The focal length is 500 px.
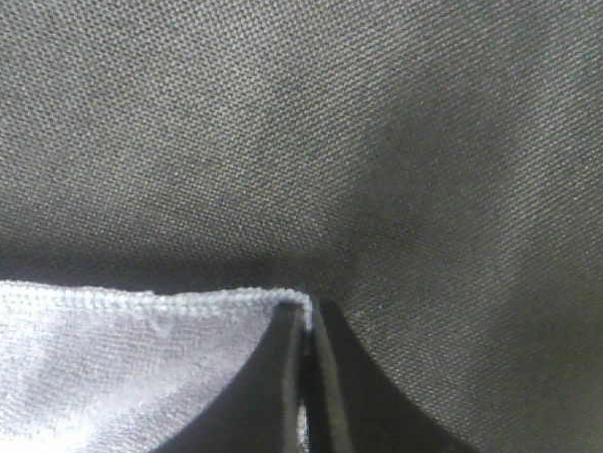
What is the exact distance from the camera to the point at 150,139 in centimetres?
15.4

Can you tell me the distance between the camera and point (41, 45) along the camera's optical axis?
14.7 centimetres

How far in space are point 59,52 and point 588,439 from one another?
0.723ft

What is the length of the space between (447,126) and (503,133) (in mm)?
20

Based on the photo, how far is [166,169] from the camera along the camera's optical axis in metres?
0.155

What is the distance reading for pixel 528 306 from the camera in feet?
0.574

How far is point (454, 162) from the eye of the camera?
16.6cm

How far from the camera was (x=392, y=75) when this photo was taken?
0.160m

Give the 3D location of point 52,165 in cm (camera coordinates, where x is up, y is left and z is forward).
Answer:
(1.9, 7.5, 15.1)

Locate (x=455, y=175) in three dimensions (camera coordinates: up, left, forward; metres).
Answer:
(0.017, -0.052, 0.167)

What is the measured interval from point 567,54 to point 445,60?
43mm

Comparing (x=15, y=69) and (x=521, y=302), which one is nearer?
(x=15, y=69)

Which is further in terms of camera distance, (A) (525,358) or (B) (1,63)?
(A) (525,358)

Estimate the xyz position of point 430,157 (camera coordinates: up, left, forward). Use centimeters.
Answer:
(2.3, -4.3, 16.5)

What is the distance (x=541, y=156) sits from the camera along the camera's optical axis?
170 millimetres

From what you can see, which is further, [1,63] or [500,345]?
[500,345]

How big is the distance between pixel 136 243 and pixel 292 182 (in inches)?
2.08

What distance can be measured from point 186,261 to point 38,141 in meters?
0.057

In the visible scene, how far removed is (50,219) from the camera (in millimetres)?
153

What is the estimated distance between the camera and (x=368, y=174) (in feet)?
0.535

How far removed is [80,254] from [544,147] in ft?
0.510
